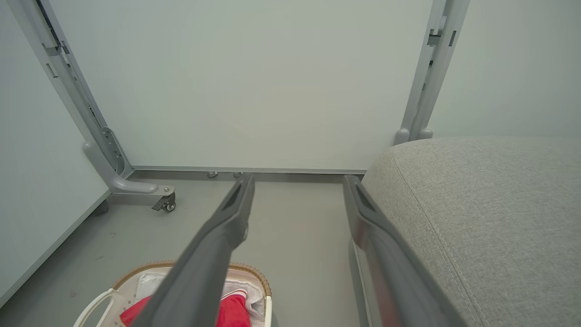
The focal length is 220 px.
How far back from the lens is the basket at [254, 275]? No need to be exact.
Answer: 41 centimeters.
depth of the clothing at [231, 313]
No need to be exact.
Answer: 38 centimeters.
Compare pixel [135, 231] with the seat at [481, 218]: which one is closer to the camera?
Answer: The seat at [481, 218].
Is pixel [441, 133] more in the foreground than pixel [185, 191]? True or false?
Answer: True.
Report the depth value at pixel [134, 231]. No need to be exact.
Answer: 68 centimeters.
